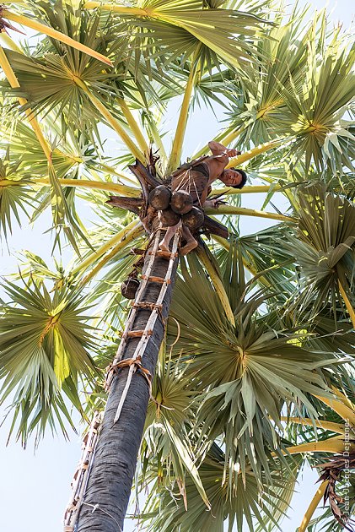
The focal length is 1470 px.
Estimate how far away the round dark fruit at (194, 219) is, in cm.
1016.4
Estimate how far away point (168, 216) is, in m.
10.008
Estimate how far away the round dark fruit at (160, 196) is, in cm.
993.7
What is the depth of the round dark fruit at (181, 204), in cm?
992.2
